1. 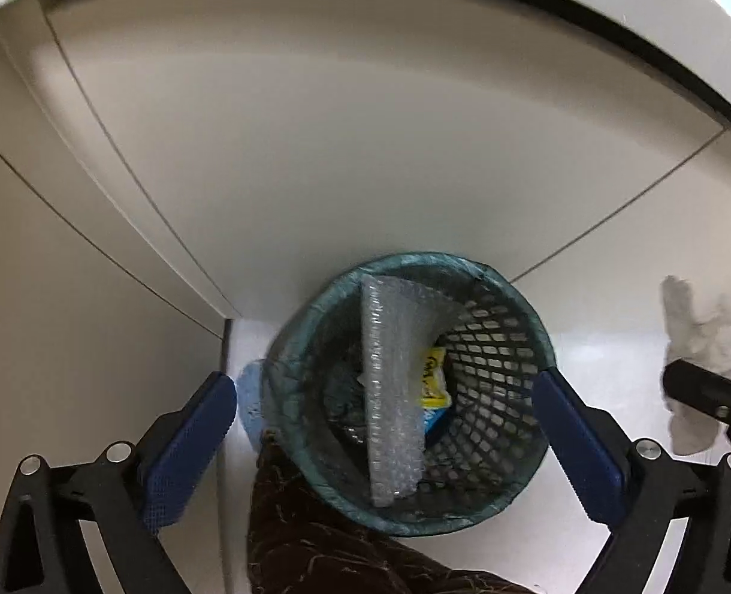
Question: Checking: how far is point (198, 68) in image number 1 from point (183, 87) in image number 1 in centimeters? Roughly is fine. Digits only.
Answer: 2

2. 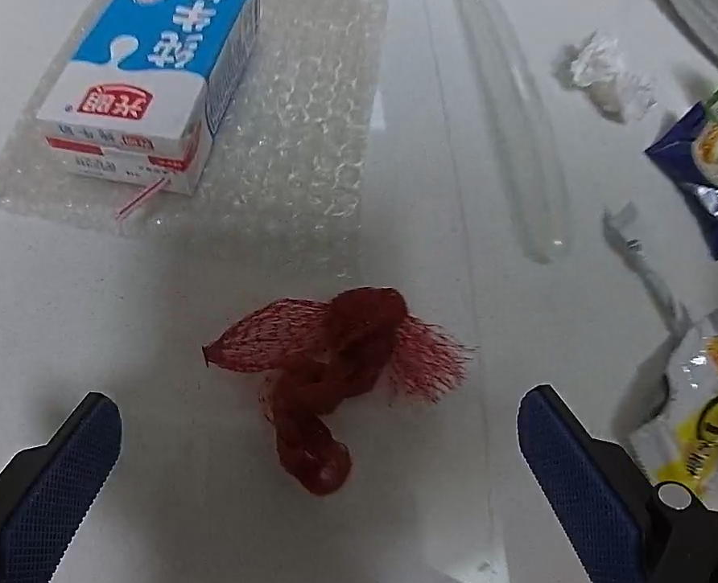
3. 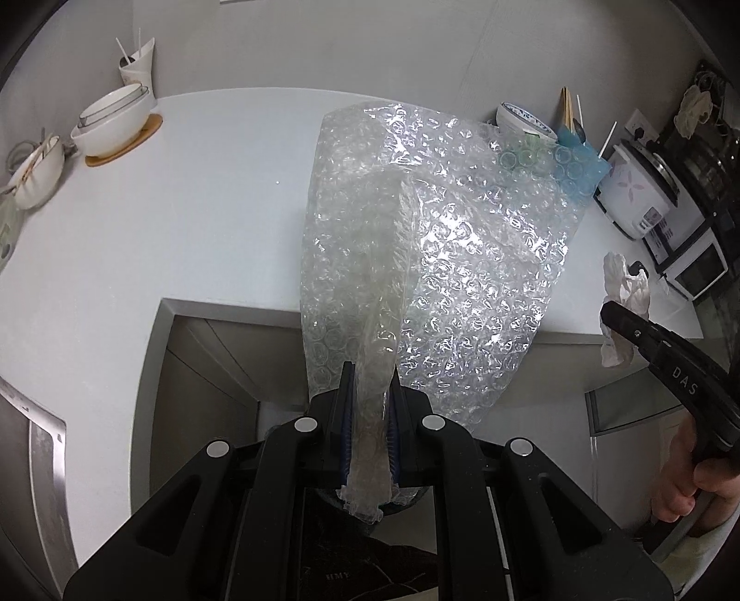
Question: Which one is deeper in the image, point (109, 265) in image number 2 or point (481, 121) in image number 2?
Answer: point (481, 121) in image number 2

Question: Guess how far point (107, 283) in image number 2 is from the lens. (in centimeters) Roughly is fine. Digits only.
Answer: 19

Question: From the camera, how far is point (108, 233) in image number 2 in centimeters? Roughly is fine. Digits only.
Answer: 19

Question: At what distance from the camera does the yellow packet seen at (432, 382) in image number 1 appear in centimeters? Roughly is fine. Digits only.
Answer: 52

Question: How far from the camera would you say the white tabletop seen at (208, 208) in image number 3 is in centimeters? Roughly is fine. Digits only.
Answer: 29

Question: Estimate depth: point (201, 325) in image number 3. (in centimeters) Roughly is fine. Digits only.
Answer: 32

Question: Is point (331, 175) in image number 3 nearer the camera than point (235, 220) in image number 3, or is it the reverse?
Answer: point (331, 175) in image number 3

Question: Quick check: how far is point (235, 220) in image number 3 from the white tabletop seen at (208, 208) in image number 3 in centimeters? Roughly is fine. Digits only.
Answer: 5

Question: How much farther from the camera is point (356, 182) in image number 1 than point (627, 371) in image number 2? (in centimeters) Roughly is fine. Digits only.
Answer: 3

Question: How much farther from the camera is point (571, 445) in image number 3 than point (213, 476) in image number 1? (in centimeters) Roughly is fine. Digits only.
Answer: 44

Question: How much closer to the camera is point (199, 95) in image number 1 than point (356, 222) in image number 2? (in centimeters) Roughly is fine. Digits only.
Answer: 5

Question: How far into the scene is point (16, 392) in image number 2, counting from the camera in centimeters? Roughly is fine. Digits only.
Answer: 16

